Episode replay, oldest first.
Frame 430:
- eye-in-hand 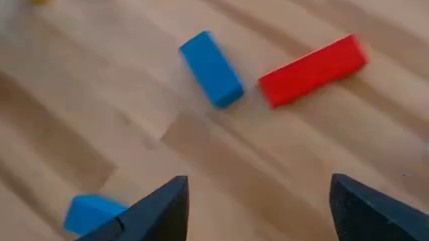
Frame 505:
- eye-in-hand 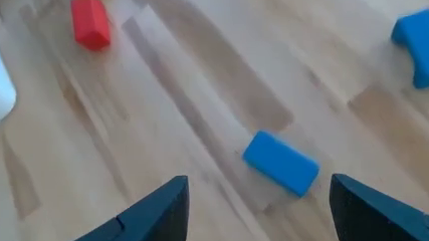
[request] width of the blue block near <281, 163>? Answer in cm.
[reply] To grasp the blue block near <281, 163>, the gripper must open about 3 centimeters.
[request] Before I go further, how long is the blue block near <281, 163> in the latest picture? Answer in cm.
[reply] Along its longest axis, the blue block near <281, 163> in the latest picture measures 6 centimeters.
